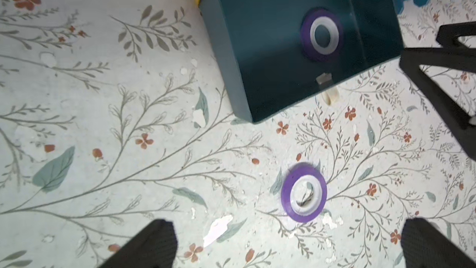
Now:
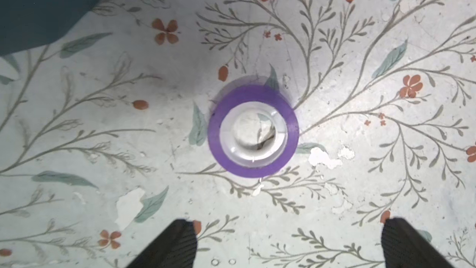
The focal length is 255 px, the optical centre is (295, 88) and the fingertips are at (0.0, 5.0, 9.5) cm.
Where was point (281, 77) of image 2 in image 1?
[322, 167]
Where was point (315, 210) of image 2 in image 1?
[317, 257]
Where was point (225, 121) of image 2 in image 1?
[295, 183]
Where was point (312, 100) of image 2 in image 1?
[332, 183]
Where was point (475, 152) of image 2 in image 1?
[394, 236]
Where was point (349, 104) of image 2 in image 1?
[346, 191]
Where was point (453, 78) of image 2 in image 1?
[388, 190]
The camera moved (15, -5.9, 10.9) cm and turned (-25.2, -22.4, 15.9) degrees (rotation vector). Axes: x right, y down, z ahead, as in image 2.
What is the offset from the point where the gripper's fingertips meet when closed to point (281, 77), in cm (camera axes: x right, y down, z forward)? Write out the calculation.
In image 1: (322, 167)
Lens distortion: small
Without the rotation = (322, 167) rotated by (25.2, 22.4, -15.9) degrees = (438, 28)
Disparity in x = 438 - 281 = 157 px
Pixels from centre = 438 - 295 = 143 px
Depth = (focal length * move right - pixels from centre * move ahead) / disparity = (255 * 15 - 143 * 10.9) / 157 = (3825 - 1558.7) / 157 = 2266.3 / 157 = 14.4 cm
Right of the camera = (x - centre x) * depth / focal length = (281 - 295) * 14.4 / 255 = -0.8 cm
Down from the camera = (y - centre y) * depth / focal length = (77 - 88) * 14.4 / 255 = -0.6 cm
Offset = (right, down, depth) - fingertips = (-0.8, -0.6, 14.4) - (0.0, 5.0, 9.5) = (-0.8, -5.6, 4.9) cm
Between the fingers? no
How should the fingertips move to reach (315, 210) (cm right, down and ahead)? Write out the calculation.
In image 1: (317, 257)
Lens distortion: small
Without the rotation = (317, 257) rotated by (25.2, 22.4, -15.9) degrees = (445, 113)
Disparity in x = 445 - 315 = 130 px
Pixels from centre = 445 - 295 = 150 px
Depth = (focal length * move right - pixels from centre * move ahead) / disparity = (255 * 15 - 150 * 10.9) / 130 = (3825 - 1635) / 130 = 2190 / 130 = 16.8 cm
Right of the camera: about 1.3 cm
Down from the camera: about 7.6 cm
Offset = (right, down, depth) - fingertips = (1.3, 7.6, 16.8) - (0.0, 5.0, 9.5) = (1.3, 2.6, 7.3) cm
Between the fingers? no
